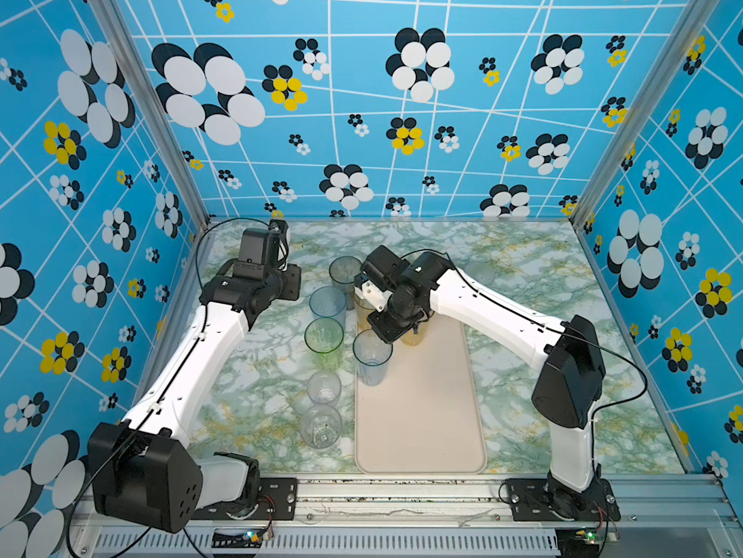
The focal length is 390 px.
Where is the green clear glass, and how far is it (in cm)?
(323, 334), 89.2 cm
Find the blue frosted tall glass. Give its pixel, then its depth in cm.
(327, 301), 94.4 cm
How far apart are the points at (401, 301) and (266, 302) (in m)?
0.21
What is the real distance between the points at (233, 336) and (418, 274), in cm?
28.1
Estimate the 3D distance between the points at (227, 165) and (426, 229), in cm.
61.8
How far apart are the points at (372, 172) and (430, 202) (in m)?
0.21
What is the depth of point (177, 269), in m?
1.14
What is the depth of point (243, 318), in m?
0.54
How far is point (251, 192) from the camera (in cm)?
119.4
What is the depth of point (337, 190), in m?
1.19
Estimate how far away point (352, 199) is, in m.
1.22
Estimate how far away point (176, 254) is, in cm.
114.8
